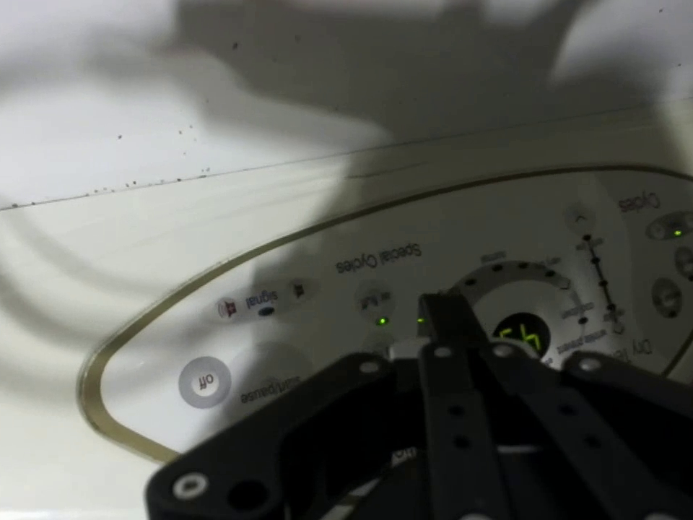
pixel <556, 105> z distance from camera (inches): 11
depth at pixel <606, 374> (inches): 5
pixel <535, 170> distance from pixel <579, 55> (inches): 2
depth reading for pixel <535, 170> (inches): 11
farther from viewpoint pixel <289, 256> vs pixel <579, 55>: pixel <579, 55>
depth reading for pixel <37, 497> (inches): 7
pixel <37, 497> ↔ pixel <606, 374> distance (inches): 7
estimated depth of pixel <662, 197> (inches): 12
